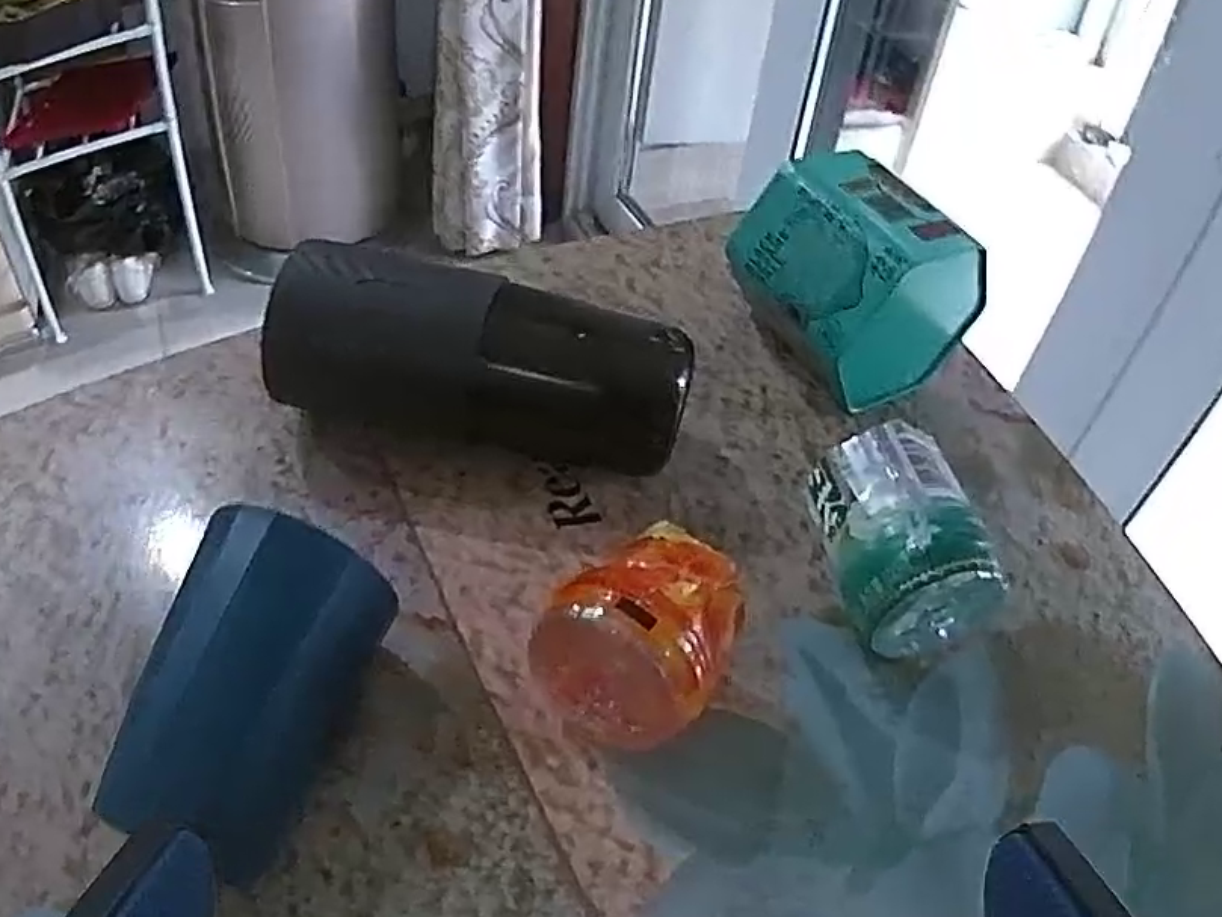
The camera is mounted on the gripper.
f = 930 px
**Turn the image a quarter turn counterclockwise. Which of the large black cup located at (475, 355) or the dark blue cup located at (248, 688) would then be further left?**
the large black cup

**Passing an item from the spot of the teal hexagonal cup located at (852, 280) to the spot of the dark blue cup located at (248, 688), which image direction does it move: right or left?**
left

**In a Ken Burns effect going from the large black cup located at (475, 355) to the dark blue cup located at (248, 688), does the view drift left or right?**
left

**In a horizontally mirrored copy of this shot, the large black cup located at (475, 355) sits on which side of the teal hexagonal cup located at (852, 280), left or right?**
right

